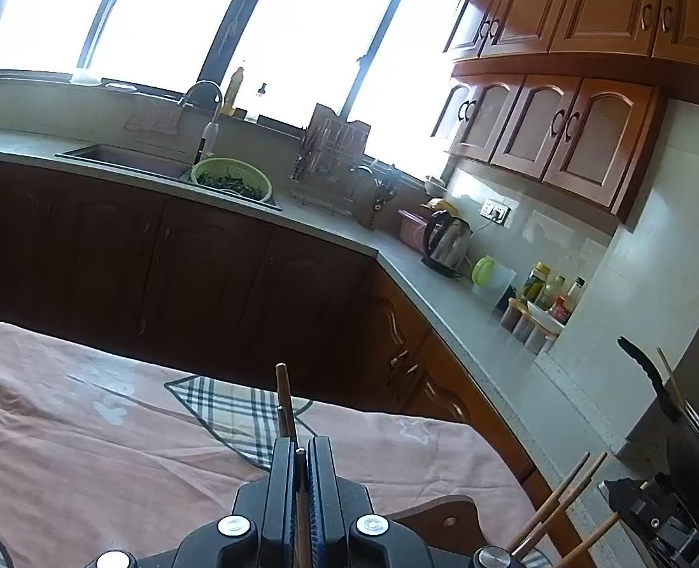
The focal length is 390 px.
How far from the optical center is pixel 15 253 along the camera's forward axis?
1.090 metres

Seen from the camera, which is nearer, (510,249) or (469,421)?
(469,421)

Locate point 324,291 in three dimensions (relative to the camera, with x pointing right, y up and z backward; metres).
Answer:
(-0.093, -0.027, -1.484)

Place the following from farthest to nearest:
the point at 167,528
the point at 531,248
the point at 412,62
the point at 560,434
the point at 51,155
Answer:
the point at 412,62
the point at 531,248
the point at 51,155
the point at 560,434
the point at 167,528

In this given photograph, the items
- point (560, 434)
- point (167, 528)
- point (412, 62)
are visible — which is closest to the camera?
point (167, 528)

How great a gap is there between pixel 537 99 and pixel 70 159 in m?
1.781

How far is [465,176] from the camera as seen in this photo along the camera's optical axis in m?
1.949

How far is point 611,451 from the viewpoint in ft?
2.549

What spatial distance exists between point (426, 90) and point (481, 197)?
0.749 meters

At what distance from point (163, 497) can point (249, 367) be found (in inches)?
48.86

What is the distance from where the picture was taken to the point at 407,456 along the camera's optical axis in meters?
0.524

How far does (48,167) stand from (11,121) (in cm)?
87.2

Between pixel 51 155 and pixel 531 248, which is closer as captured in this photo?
pixel 51 155

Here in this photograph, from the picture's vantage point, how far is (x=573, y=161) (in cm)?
116.2

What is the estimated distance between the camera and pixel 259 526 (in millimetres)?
71

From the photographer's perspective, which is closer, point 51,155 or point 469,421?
point 469,421

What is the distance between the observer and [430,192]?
207.8 cm

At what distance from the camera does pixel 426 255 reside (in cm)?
169.5

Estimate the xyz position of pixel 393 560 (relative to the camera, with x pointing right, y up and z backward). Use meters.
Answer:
(0.010, -0.050, -0.060)

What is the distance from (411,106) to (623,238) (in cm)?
143.7

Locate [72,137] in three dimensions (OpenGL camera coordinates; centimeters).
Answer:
(-129.3, 78.6, -150.1)

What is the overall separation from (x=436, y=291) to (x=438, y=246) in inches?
17.58

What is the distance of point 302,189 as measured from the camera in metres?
1.917
